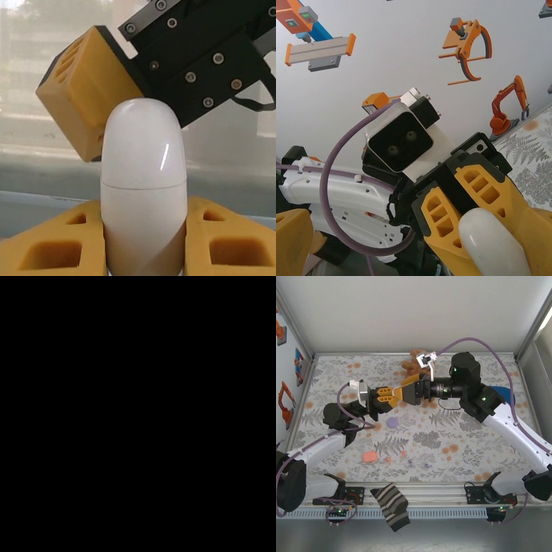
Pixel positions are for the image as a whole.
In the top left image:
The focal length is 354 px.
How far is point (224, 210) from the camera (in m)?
0.08
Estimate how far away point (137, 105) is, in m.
0.09
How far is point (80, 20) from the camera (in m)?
0.82
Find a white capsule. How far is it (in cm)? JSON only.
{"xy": [144, 196], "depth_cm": 7.4}
